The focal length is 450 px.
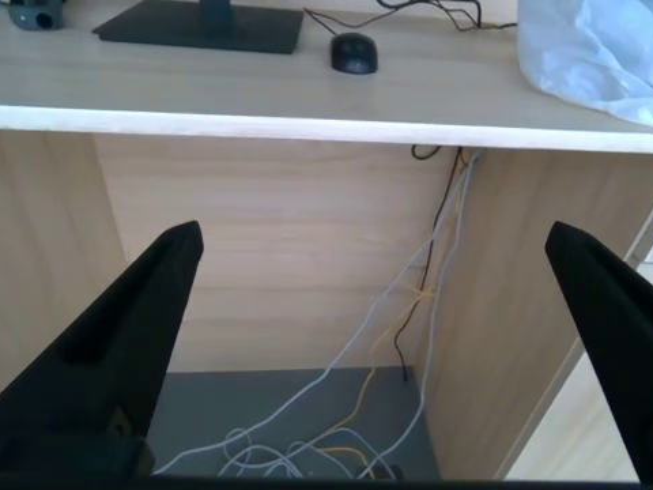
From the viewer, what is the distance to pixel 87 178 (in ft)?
2.62

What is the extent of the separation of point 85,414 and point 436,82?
46.2 centimetres

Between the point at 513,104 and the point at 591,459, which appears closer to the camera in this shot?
the point at 513,104

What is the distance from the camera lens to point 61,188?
0.72m

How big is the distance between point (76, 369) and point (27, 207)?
69.0 centimetres

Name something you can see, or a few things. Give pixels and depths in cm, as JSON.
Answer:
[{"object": "bag", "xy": [646, 55], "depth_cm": 39.1}]

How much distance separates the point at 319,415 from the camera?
1120 mm

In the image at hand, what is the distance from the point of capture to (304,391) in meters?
1.16

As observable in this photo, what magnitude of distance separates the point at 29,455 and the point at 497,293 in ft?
2.61

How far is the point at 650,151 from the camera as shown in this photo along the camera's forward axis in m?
0.39

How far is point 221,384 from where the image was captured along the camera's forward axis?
1.17 m

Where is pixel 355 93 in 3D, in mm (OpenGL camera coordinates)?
(27, 142, -418)

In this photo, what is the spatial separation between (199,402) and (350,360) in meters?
0.41

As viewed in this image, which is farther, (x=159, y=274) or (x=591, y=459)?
(x=591, y=459)

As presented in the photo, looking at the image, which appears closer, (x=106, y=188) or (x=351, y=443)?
(x=106, y=188)

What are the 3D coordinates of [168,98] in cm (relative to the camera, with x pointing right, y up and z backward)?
(-13.5, 12.3, -37.9)

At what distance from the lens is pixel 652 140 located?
0.39 metres

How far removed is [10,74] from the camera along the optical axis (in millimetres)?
408
